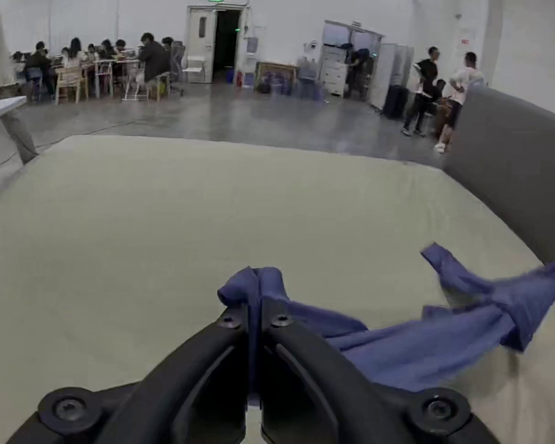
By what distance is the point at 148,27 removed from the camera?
185.60 inches

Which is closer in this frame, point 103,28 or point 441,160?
point 441,160

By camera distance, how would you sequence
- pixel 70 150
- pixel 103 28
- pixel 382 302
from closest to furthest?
pixel 382 302 < pixel 70 150 < pixel 103 28

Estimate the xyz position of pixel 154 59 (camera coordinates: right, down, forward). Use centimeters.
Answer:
(-199.1, -265.0, 336.0)

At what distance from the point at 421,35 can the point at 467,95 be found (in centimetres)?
723.1

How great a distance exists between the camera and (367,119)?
4982 millimetres

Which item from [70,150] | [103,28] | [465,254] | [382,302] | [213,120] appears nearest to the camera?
[382,302]

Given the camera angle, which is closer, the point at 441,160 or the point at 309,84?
the point at 441,160

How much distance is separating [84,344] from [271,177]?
0.733 m

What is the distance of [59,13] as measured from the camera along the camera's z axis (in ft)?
12.225

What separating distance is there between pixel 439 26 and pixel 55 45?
37.439 ft

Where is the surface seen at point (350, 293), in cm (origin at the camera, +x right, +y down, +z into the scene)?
(15.1, 14.8, 51.4)

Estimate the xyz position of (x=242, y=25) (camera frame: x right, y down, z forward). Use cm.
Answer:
(-76.2, -480.6, 507.6)

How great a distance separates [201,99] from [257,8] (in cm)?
318.3

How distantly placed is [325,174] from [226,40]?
6457 mm

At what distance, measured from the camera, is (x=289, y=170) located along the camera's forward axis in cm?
95.0

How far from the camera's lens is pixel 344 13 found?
510.2cm

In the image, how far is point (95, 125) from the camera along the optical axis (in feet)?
8.614

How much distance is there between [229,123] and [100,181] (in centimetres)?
289.4

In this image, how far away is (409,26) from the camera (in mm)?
5314

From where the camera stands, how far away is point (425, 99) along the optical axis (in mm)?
4124

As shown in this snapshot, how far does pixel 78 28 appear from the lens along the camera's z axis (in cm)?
420.3

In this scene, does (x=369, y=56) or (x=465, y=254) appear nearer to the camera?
(x=465, y=254)
